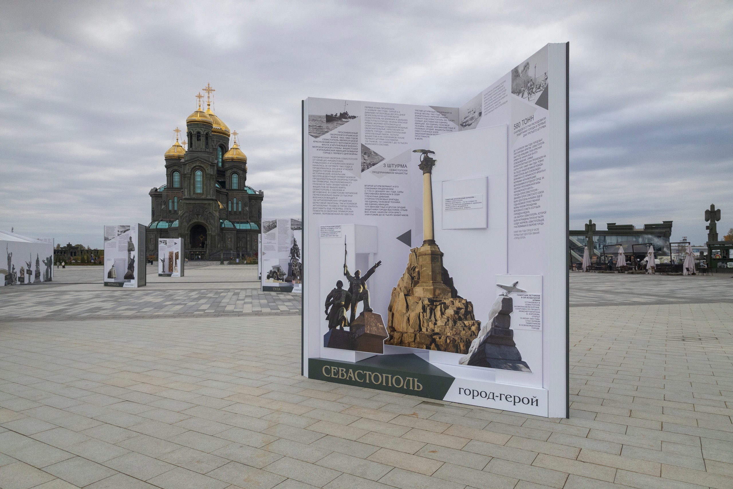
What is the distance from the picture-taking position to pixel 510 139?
441cm

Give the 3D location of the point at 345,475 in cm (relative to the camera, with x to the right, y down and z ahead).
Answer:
(-13, 147, 282)

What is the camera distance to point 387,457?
309 centimetres

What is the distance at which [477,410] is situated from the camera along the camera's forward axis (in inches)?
162

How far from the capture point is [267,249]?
18688 mm

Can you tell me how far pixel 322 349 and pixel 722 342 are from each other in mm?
6739

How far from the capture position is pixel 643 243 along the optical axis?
41.2 m

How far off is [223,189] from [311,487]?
6838cm

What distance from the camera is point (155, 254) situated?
61.1 m

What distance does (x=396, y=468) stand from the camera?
9.55ft

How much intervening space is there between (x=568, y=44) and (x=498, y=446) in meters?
3.36

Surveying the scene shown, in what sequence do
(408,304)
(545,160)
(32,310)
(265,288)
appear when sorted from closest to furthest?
(545,160) → (408,304) → (32,310) → (265,288)

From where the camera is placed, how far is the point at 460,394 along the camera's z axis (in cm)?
433

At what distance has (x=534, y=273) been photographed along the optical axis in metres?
4.02

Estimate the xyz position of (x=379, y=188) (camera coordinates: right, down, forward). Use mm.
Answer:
(155, -672, 5258)

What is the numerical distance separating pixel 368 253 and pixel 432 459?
251 centimetres

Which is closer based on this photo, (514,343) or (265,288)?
(514,343)

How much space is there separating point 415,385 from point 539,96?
303 cm

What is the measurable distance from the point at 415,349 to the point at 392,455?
222 cm

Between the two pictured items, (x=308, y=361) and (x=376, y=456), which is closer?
(x=376, y=456)

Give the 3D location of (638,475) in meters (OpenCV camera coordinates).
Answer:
(1.74, 1.47, 2.82)

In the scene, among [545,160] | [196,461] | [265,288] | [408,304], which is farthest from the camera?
[265,288]

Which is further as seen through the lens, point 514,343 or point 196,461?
point 514,343
